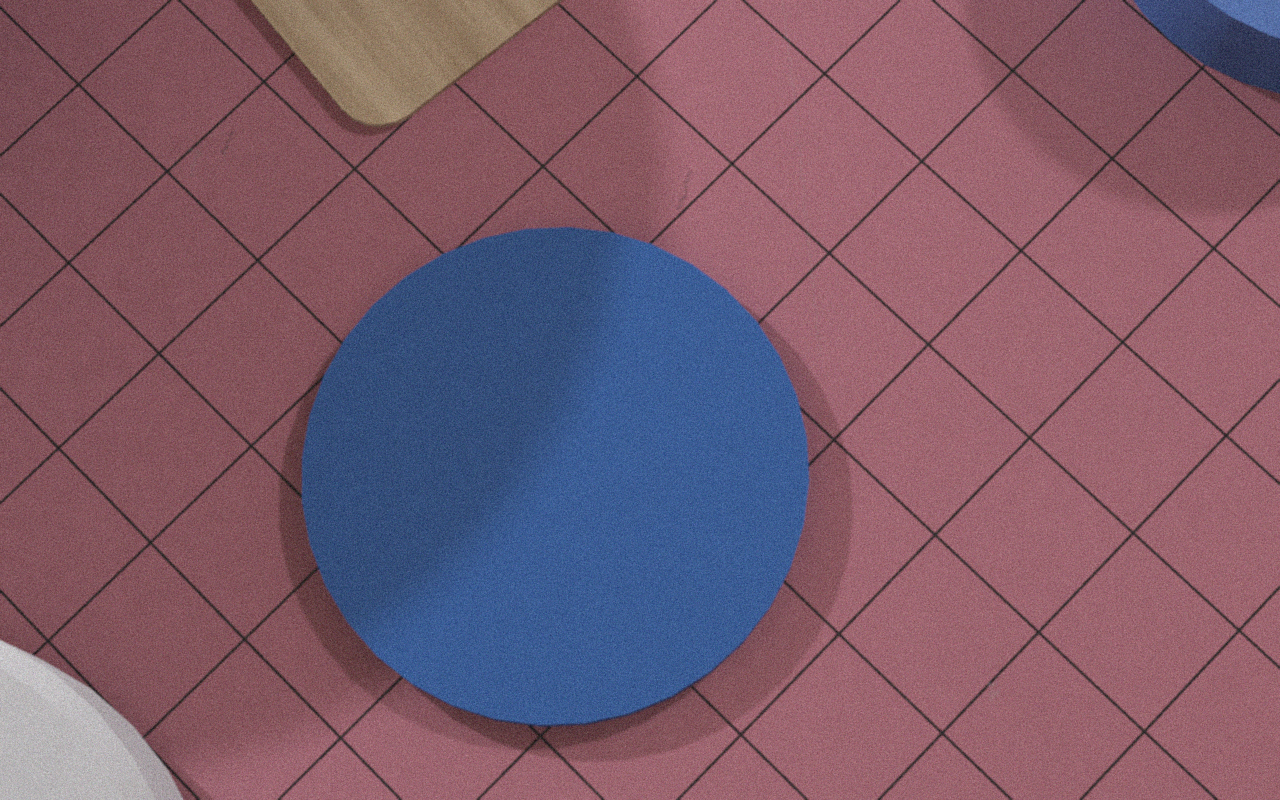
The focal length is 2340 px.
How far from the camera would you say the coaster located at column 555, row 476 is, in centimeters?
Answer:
About 44.3 cm
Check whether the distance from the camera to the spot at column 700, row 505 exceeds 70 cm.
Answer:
No
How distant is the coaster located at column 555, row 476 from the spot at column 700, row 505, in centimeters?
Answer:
About 2.8 cm
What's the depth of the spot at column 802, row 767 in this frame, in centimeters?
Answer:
About 43.3 cm
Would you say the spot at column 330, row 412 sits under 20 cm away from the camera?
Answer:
No
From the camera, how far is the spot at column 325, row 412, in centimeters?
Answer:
About 44.7 cm
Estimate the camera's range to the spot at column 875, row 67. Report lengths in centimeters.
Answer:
About 46.5 cm
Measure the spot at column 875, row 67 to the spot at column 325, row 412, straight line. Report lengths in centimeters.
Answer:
About 12.8 cm
